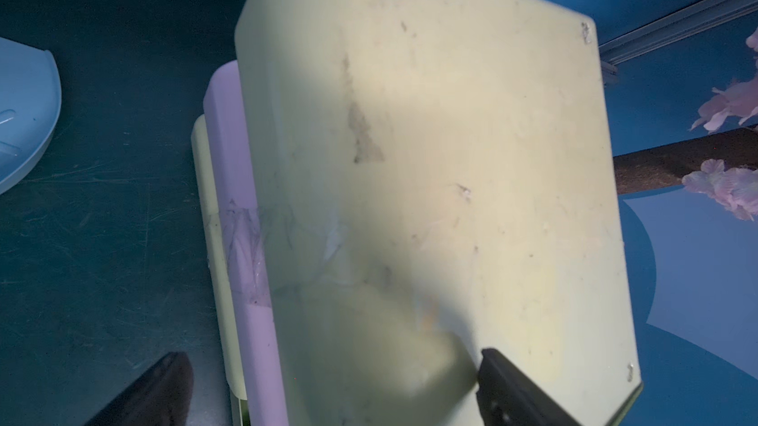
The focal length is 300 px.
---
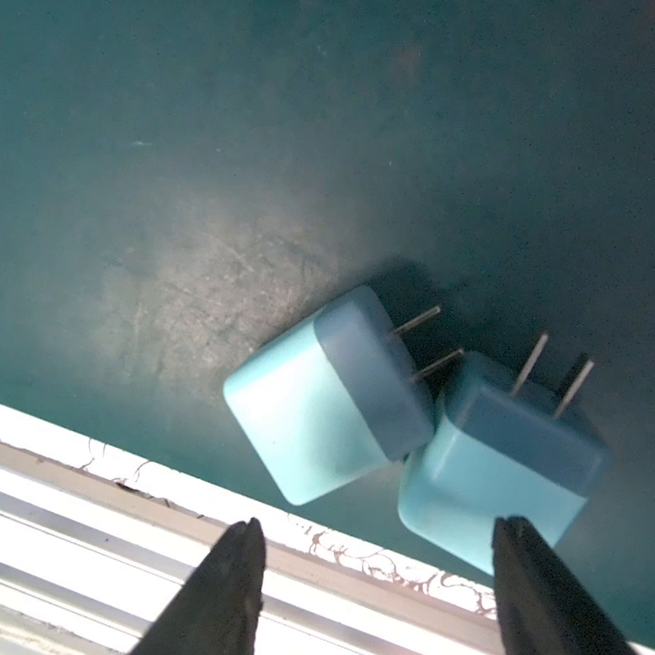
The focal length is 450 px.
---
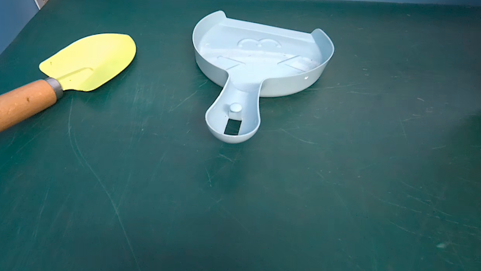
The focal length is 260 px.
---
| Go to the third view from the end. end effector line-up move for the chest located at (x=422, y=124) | 0.03m right, then 0.06m up |
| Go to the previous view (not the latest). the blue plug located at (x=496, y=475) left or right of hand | right |
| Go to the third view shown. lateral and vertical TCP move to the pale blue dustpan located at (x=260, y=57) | 0.06m right, then 0.02m up |
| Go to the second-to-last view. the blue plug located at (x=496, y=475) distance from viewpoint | 0.12m |
